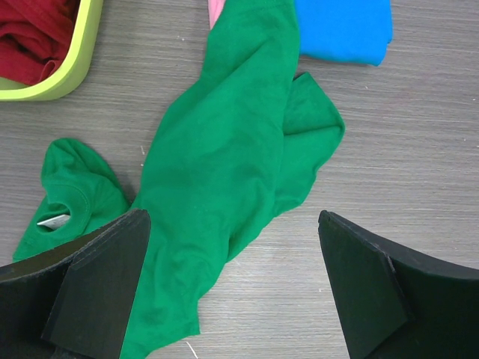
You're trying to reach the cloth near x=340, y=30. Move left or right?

Right

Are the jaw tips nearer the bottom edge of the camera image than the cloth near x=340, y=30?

Yes

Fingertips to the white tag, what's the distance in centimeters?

22.3 cm

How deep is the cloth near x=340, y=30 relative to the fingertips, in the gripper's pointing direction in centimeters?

25.4 cm

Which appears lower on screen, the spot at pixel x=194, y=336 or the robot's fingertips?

The spot at pixel x=194, y=336

